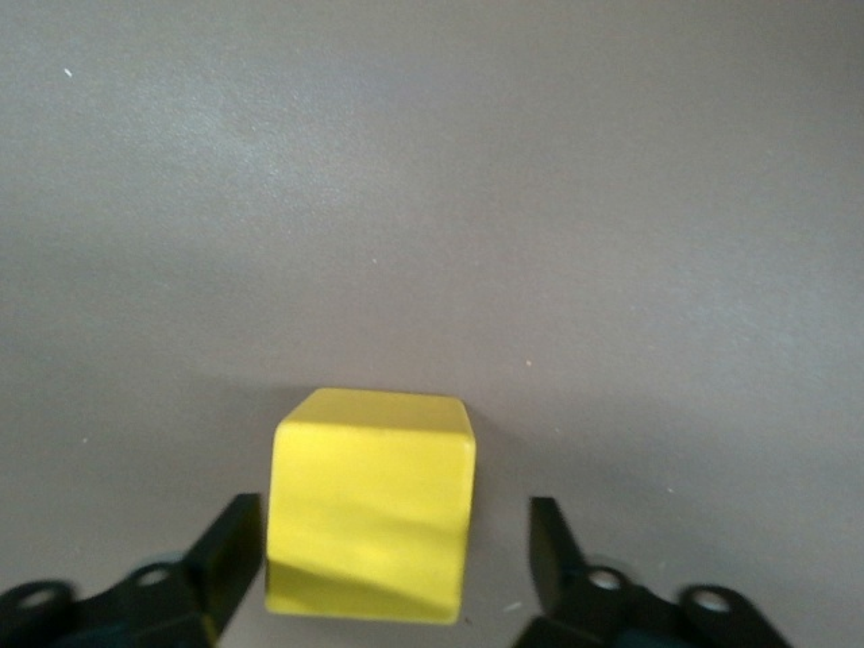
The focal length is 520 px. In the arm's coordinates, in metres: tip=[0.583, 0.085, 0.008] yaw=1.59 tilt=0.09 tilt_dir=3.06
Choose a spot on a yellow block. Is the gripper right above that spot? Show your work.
Yellow block: at (373, 466)
Going straight down, the gripper lands at: (401, 516)
Offset right in the image ≈ -0.005 m
Offset up in the image ≈ 0.025 m
Image right, in the arm's axes = (cos(yaw), sin(yaw)) = (cos(1.59), sin(1.59)) = (-0.019, 1.000)
Image up, in the arm's axes = (-sin(yaw), cos(yaw)) = (-1.000, -0.019)
Move = offset right · image right + offset up · image up = -0.005 · (-0.019, 1.000) + 0.025 · (-1.000, -0.019) = (-0.025, -0.005) m
Target = tip + move = (0.583, 0.085) + (-0.025, -0.005) = (0.558, 0.080) m
Distance to move = √((-0.025)² + (-0.005)²) = 0.025 m
Lined up (within 0.02 m)? 0.025 ≥ 0.02, so no
